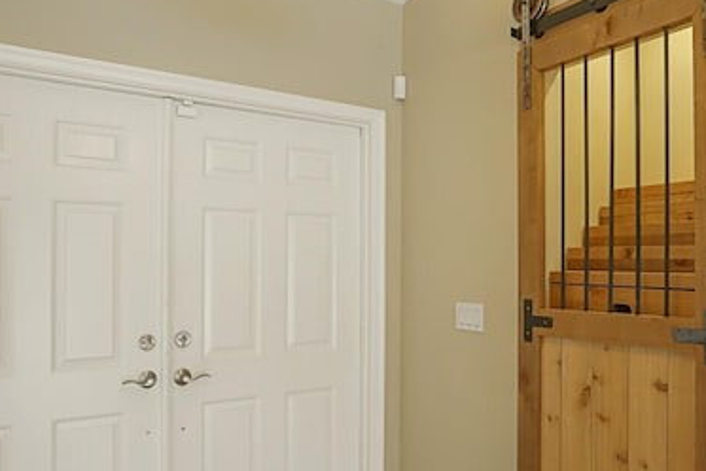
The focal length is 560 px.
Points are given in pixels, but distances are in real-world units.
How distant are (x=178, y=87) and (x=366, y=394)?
167 cm

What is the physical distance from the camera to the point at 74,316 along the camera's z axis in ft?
7.29

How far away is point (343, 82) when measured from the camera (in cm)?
279

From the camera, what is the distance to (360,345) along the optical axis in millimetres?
2831

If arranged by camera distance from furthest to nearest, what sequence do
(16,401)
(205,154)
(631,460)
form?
1. (205,154)
2. (16,401)
3. (631,460)

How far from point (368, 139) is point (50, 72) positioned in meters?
1.38

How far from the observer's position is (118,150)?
7.67 ft

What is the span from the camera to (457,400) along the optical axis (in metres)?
2.50

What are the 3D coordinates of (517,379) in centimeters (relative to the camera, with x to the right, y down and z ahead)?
(66, 58, 217)

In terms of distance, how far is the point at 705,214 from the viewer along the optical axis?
1565 mm

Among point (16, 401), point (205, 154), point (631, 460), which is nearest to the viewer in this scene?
point (631, 460)

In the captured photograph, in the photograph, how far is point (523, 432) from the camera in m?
2.08

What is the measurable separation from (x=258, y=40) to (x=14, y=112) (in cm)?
101

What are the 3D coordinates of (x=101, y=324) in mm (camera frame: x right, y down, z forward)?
(-986, 359, 2263)

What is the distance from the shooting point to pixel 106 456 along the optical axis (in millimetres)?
2242

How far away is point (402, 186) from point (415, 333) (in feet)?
2.52

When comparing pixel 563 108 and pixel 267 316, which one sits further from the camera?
pixel 267 316

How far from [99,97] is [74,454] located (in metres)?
1.40

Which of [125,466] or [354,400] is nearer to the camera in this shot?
[125,466]

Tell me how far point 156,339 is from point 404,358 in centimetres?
122

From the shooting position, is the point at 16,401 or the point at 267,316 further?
the point at 267,316

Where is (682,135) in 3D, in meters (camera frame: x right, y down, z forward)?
(1.34, -0.40, 2.21)

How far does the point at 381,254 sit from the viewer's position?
2843 mm
